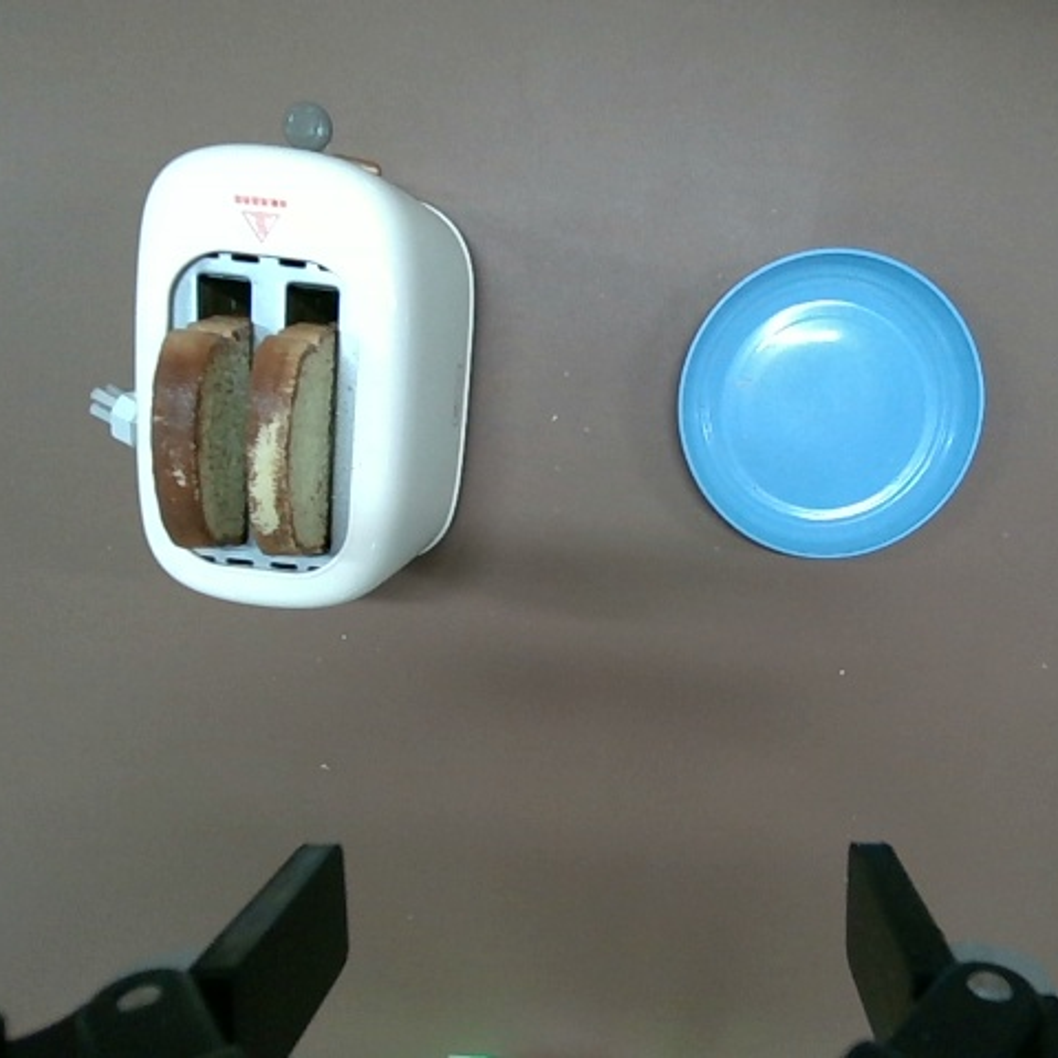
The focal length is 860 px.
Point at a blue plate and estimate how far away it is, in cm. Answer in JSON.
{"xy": [834, 380], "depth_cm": 56.2}
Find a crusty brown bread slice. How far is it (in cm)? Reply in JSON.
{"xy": [201, 369], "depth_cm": 36.2}
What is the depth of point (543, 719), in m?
0.614
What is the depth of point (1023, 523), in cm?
59.2
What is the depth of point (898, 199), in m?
0.548
